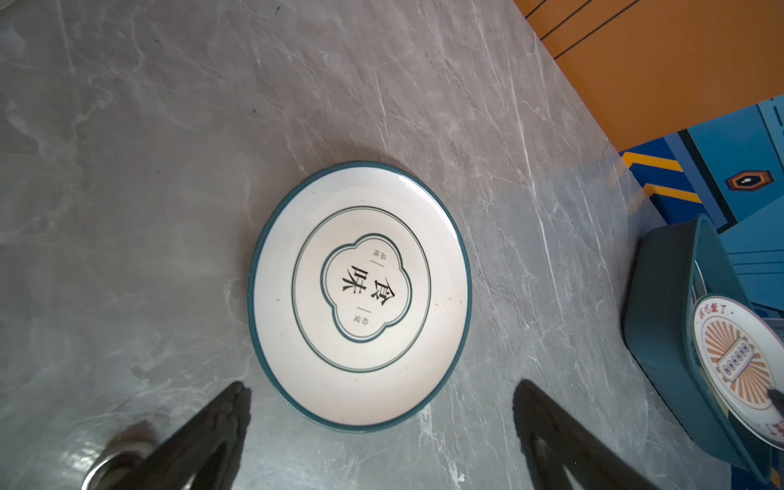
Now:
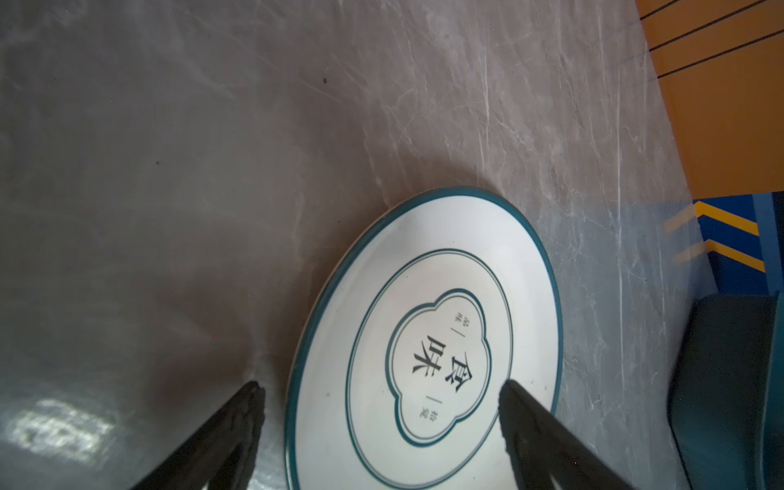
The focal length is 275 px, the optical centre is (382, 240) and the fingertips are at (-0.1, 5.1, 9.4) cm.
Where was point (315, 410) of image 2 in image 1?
[269, 309]
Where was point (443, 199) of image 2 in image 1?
[344, 170]
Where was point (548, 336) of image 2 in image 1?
[456, 264]
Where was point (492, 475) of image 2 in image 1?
[423, 366]
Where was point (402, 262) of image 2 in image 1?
[322, 216]
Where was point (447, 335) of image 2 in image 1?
[368, 265]
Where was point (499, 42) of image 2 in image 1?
[385, 61]
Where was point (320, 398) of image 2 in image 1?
[272, 302]
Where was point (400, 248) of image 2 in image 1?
[318, 207]
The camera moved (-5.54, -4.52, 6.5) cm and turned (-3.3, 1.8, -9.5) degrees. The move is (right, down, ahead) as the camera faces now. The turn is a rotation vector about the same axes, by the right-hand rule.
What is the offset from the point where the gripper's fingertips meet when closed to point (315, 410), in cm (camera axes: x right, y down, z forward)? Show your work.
Same point in image 1: (269, 309)
Lens distortion: small
With the camera's turn undone = (269, 309) rotated by (3.3, -1.8, 9.5) degrees = (251, 273)
Parallax in y = 273 - 410 = -137 px
Pixels from centre = 273 - 240 = 33 px
Depth = (focal length × move down - pixels from centre × move ahead) / parallax = (275 × (-4.52) - 33 × 6.5) / (-137) = (-1243 - 214.5) / (-137) = -1457.5 / (-137) = 10.6 cm
Right of the camera ≈ -2.6 cm
Down from the camera ≈ 6.1 cm
From the fingertips = (right, down, depth) - fingertips = (-2.6, 6.1, 10.6) - (-0.1, 5.1, 9.4) = (-2.5, 1.0, 1.2) cm
Is that point where the fingertips would close? maybe
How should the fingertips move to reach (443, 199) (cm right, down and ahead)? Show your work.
Same point in image 1: (344, 170)
Lens distortion: small
With the camera's turn undone = (344, 170) rotated by (3.3, -1.8, 9.5) degrees = (348, 146)
Parallax in x = 348 - 443 = -95 px
Pixels from centre = 348 - 382 = -34 px
Depth = (focal length × move right - pixels from centre × move ahead) / parallax = (275 × (-5.54) - (-34) × 6.5) / (-95) = (-1523.5 - (-221)) / (-95) = -1302.5 / (-95) = 13.7 cm
Right of the camera = (x - centre x) × depth / focal length = (443 - 382) × 13.7 / 275 = 3.0 cm
Down from the camera = (y - centre y) × depth / focal length = (199 - 240) × 13.7 / 275 = -2.0 cm
From the fingertips = (right, down, depth) - fingertips = (3.0, -2.0, 13.7) - (-0.1, 5.1, 9.4) = (3.1, -7.1, 4.3) cm
Is that point where the fingertips would close? no
